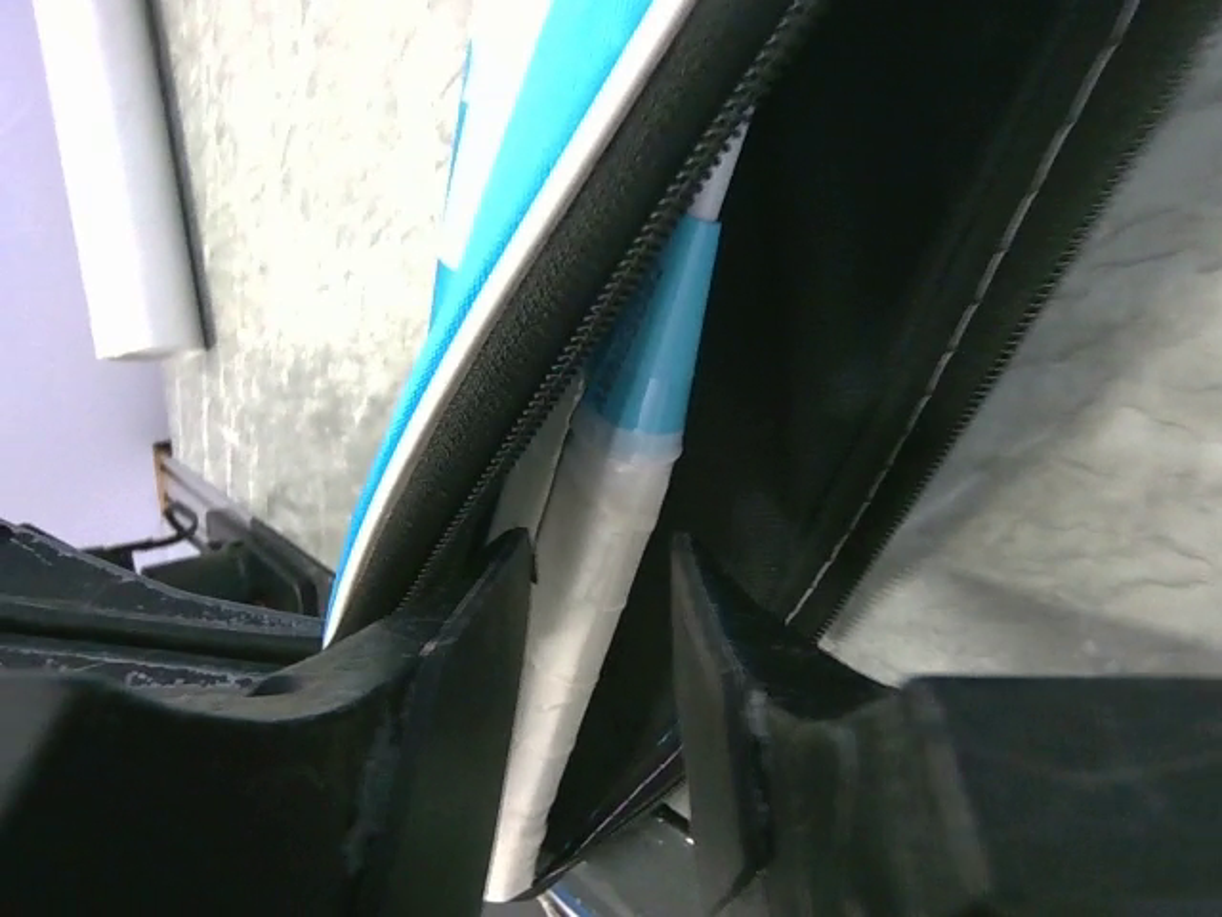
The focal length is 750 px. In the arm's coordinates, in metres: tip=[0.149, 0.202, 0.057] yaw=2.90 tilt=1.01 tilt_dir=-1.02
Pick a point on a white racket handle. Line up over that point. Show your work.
White racket handle: at (613, 501)
Spot straight below the gripper: (598, 547)
Gap right in the image ≈ 0.013 m
Gap up in the image ≈ 0.014 m
Image right, in the arm's axes = (cos(yaw), sin(yaw)) = (cos(2.90), sin(2.90)) = (-0.971, 0.239)
Image up, in the arm's axes = (-sin(yaw), cos(yaw)) = (-0.239, -0.971)
Move = gap right × image right + gap up × image up = 0.013 × (-0.971, 0.239) + 0.014 × (-0.239, -0.971) = (-0.016, -0.010) m
New position = tip + move = (0.149, 0.202) + (-0.016, -0.010) = (0.133, 0.192) m
Distance to move = √((-0.016)² + (-0.010)²) = 0.019 m
Lined up before moving (within 0.02 m)? 0.019 < 0.02, so yes
